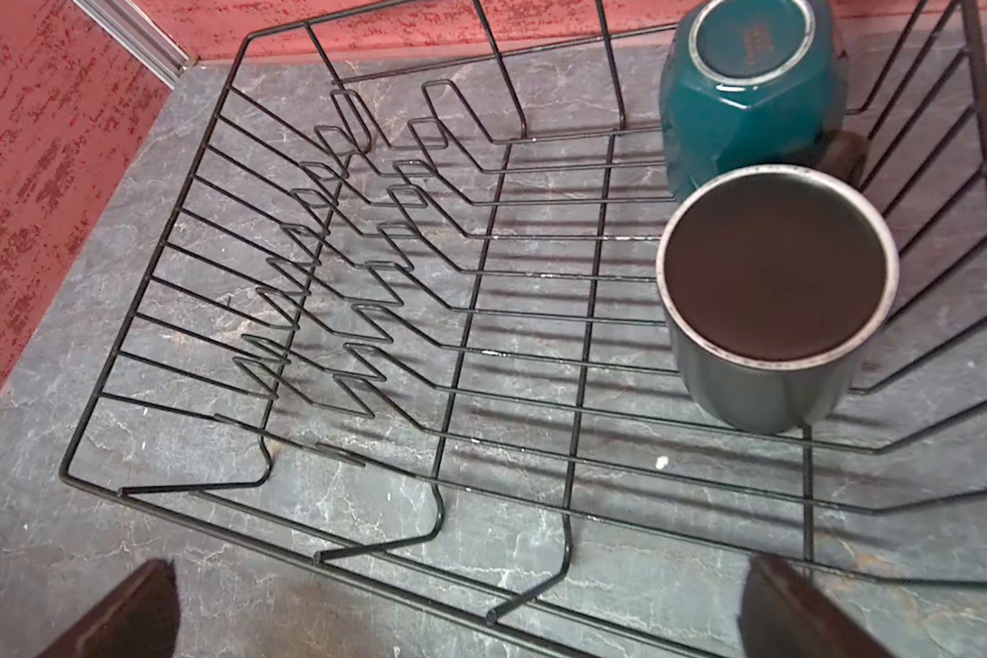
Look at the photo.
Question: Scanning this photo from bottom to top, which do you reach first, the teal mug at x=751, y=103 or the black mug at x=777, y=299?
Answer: the black mug

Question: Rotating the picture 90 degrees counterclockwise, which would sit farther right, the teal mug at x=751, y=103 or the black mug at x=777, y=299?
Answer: the black mug

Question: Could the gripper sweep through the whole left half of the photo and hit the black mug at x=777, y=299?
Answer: no

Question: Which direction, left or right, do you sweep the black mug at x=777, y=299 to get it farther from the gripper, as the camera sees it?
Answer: right

